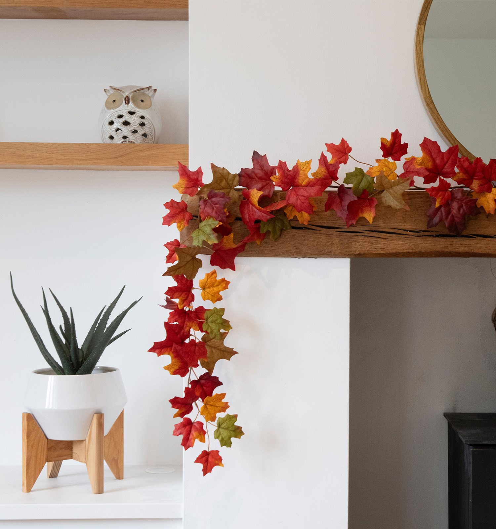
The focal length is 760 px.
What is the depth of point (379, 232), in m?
1.328
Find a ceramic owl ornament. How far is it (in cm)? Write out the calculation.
Pixel: (130, 116)
Opposite edges: (100, 129), (154, 104)
Size in the image = √((154 - 100)² + (129 - 104)²) = 60 px
Actual size ≈ 11.9 cm
Depth = focal length × actual size / size in the image = 760 × 11.9 / 60 = 150.7 cm
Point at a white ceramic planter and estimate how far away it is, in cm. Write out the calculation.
Pixel: (74, 401)
Opposite edges: (26, 407), (125, 393)
Size in the image = √((125 - 26)² + (407 - 393)²) = 100 px
Actual size ≈ 18.8 cm
Depth = focal length × actual size / size in the image = 760 × 18.8 / 100 = 142.9 cm
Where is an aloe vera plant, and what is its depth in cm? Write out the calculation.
Pixel: (68, 337)
Opposite edges: (32, 335), (129, 330)
Size in the image = √((129 - 32)² + (335 - 330)²) = 97 px
Actual size ≈ 18.7 cm
Depth = focal length × actual size / size in the image = 760 × 18.7 / 97 = 146.5 cm
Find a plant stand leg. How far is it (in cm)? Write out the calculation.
Pixel: (95, 453)
Opposite edges: (95, 413), (95, 493)
Size in the image = 493 - 413 = 80 px
Actual size ≈ 15.2 cm
Depth = focal length × actual size / size in the image = 760 × 15.2 / 80 = 144.4 cm
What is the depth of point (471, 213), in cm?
130.3
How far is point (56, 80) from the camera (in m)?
1.645
